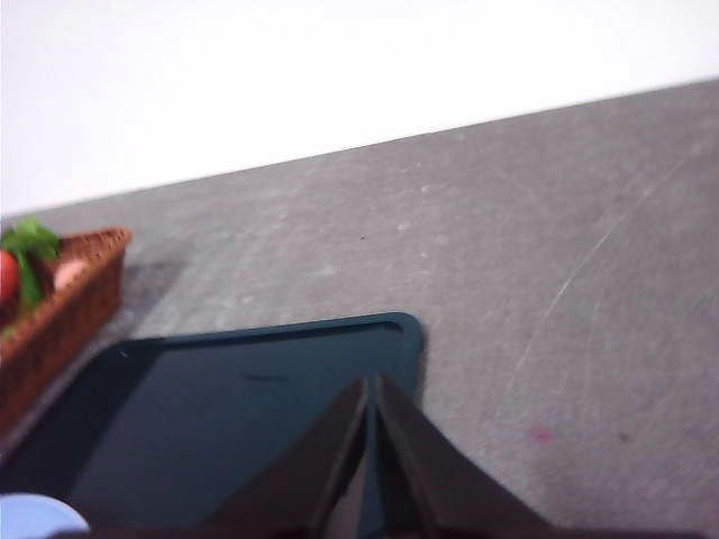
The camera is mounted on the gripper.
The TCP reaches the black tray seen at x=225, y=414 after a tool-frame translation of nine centimetres to the left, thirteen centimetres down and sixteen centimetres forward.
